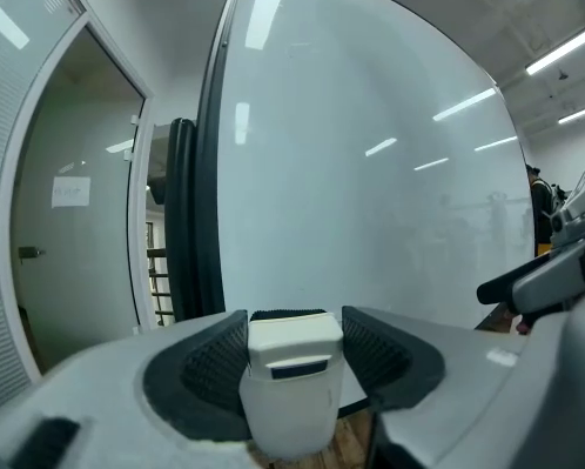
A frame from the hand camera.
Q1. Tell me the distance from the camera to the eraser at (288,381). Tell me briefly.
A1. The eraser at (288,381) sits about 7.8 centimeters away.

Q2. Tell me the distance from the camera to the surface at (181,265). Tell me briefly.
A2. The surface at (181,265) sits about 11.6 centimeters away.

Q3. Tell me the distance from the camera to the surface at (268,326). Tell me briefly.
A3. The surface at (268,326) sits about 8.7 centimeters away.

